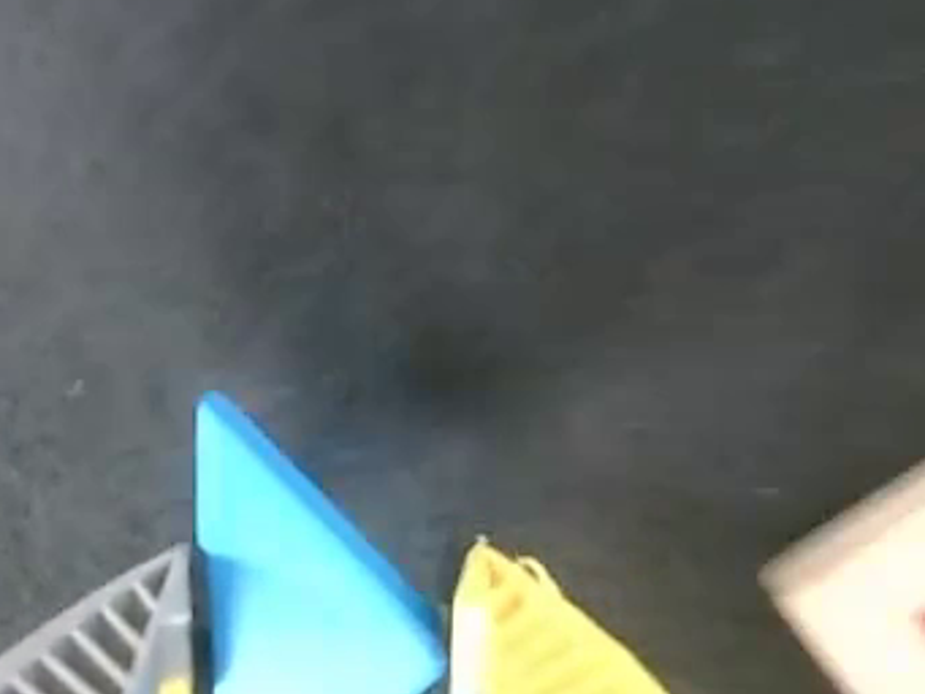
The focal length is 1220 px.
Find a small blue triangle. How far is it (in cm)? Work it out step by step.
Location: (326, 641)
Endpoints: (213, 630), (433, 628)
Size in the image = √((433 - 213)² + (630 - 628)²) = 220 px
Physical size ≈ 2.2 cm
Distance = focal length · physical size / size in the image = 1220 · 2.2 / 220 = 12.2 cm
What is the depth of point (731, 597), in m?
0.16
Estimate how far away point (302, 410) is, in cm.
15.4
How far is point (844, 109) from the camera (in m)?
0.14
